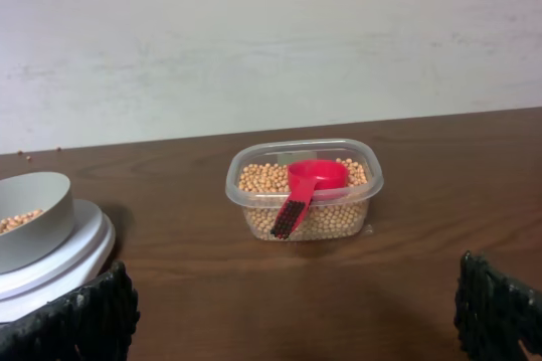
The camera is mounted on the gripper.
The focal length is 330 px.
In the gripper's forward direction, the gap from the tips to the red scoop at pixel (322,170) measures 25 cm.
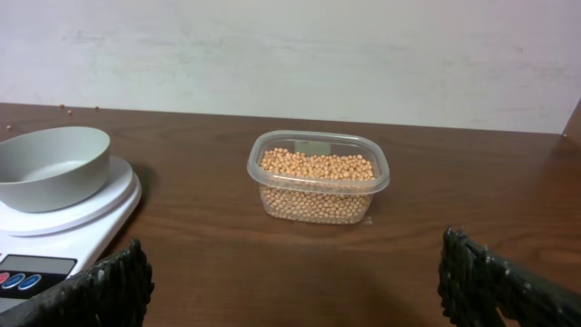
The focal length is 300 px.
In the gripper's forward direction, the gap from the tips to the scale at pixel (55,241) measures 15 cm.
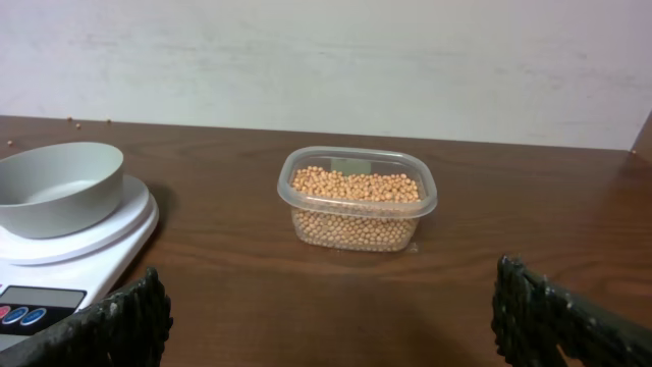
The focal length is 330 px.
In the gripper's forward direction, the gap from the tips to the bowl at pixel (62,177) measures 25 cm.
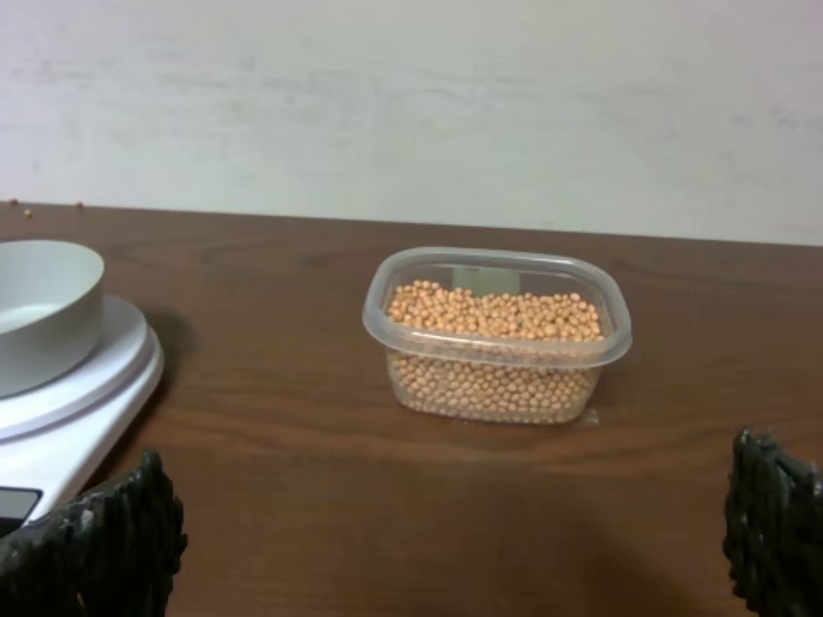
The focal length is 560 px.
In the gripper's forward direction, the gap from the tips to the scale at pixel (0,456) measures 15 cm.
